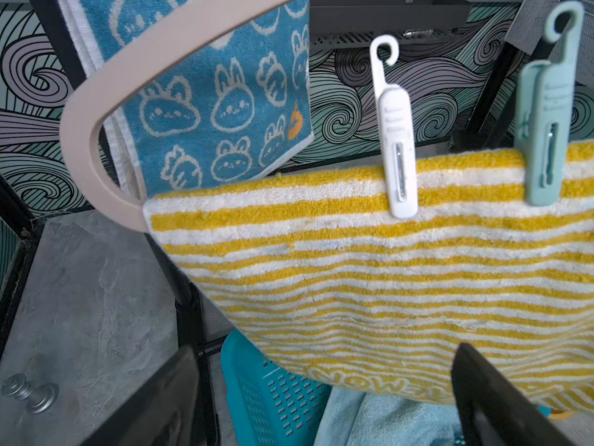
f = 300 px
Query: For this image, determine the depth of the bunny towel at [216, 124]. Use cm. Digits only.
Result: 29.7
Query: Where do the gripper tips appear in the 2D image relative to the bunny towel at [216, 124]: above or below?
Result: below
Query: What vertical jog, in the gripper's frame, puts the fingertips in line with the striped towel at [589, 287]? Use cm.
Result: down: 3.2
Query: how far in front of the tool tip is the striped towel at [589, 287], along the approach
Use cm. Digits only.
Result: 5.9
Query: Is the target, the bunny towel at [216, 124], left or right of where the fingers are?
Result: left
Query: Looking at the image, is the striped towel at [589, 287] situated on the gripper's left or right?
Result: right
